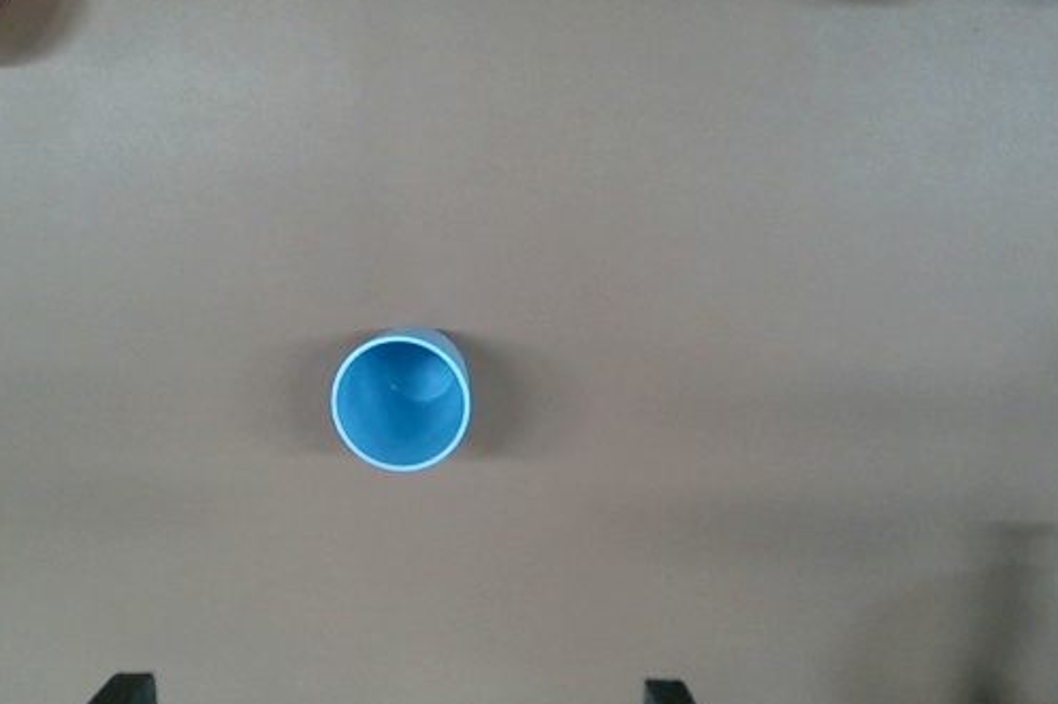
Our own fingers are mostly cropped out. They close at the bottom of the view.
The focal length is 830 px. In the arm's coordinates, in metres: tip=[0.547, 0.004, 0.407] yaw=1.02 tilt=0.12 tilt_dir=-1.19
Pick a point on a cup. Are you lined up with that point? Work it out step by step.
Cup: pixel (402, 389)
Going straight down, the gripper lands at: (483, 358)
Offset right in the image: about -0.056 m
Offset up in the image: about -0.022 m
Image right, in the arm's axes = (cos(yaw), sin(yaw)) = (cos(1.02), sin(1.02)) = (0.523, 0.852)
Image up, in the arm's axes = (-sin(yaw), cos(yaw)) = (-0.852, 0.523)
Move = offset right * image right + offset up * image up = -0.056 * (0.523, 0.852) + (-0.022) * (-0.852, 0.523) = (-0.011, -0.059) m
Target = tip + move = (0.547, 0.004) + (-0.011, -0.059) = (0.536, -0.055) m
Distance to move = sqrt((-0.011)^2 + (-0.059)^2) = 0.060 m
Lined up (within 0.02 m)? 0.060 >= 0.02, so no
